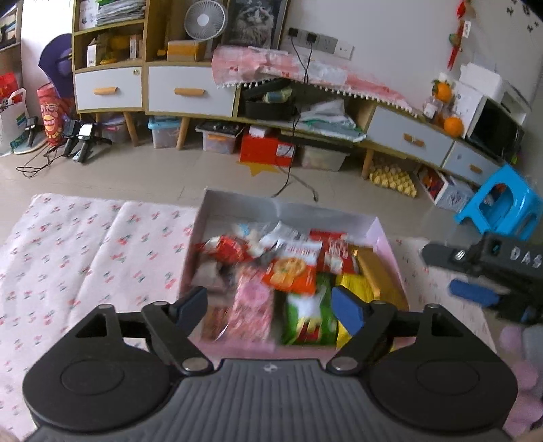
**Question:** What is the depth value of the long low cabinet located at x=190, y=88? Answer in a sentence.
**Answer:** From the look of it, the long low cabinet located at x=190, y=88 is 0.797 m from the camera.

**Question:** What's the camera's distance to the shallow white box located at x=238, y=201? Answer in a sentence.
**Answer:** The camera is separated from the shallow white box located at x=238, y=201 by 0.313 m.

**Question:** distance between the long low cabinet located at x=190, y=88 and the cherry-print cloth located at x=85, y=245? Reply in plain English.
**Answer:** Straight-line distance, the long low cabinet located at x=190, y=88 to the cherry-print cloth located at x=85, y=245: 0.766 m.

**Question:** How far away does point x=274, y=62 sit from the point where this was shot? Answer in a sentence.
**Answer:** In this image, the depth of point x=274, y=62 is roughly 0.768 m.

